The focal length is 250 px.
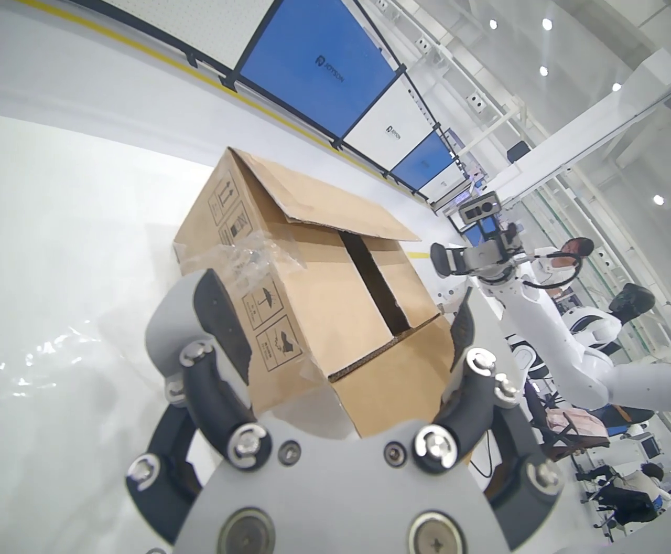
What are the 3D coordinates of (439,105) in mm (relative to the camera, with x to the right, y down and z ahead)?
(1962, -3446, 4894)

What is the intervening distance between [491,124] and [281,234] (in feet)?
20.730

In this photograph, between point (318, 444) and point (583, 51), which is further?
point (583, 51)

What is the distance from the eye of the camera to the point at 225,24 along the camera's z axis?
163.4 centimetres

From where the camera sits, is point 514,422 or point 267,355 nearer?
point 514,422

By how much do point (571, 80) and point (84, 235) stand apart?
21.909 ft

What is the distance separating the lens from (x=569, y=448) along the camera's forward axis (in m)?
2.023

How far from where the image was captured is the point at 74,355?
202 millimetres

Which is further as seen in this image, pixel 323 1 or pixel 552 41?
pixel 552 41

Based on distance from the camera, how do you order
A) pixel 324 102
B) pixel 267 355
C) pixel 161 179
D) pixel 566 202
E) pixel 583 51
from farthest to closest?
pixel 566 202 > pixel 583 51 > pixel 324 102 > pixel 161 179 > pixel 267 355

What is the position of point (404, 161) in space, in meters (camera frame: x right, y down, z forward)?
(0.950, -1.742, 3.752)

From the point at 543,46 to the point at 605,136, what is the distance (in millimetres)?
2056

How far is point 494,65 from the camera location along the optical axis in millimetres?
4660

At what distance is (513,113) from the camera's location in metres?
4.705

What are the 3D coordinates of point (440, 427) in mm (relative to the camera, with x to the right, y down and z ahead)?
(26, 40, 65)

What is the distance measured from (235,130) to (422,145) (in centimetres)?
281.0

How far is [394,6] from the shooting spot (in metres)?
4.220

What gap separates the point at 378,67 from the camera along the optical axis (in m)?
2.379

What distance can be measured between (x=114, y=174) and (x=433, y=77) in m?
6.174

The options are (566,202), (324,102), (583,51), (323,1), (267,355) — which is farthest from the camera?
(566,202)

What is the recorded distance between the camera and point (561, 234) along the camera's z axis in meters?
5.311

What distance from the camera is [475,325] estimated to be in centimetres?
9.8

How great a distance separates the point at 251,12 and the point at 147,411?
2.492 metres
